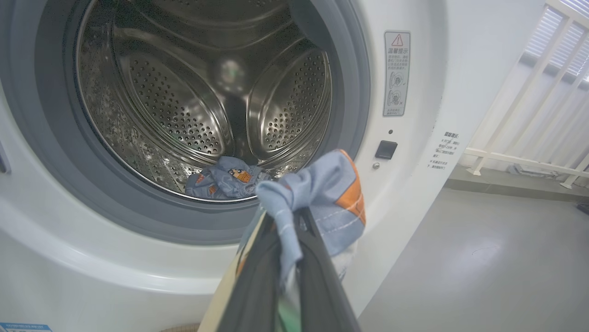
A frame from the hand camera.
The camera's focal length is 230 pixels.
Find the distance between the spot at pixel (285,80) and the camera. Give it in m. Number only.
0.552

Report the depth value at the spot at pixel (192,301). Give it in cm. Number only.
33.6

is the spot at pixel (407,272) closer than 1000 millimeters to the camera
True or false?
true

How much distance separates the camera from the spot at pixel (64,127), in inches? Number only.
8.5

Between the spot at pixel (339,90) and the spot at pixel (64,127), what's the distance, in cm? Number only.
28.1

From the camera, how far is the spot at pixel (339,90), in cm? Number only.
23.5

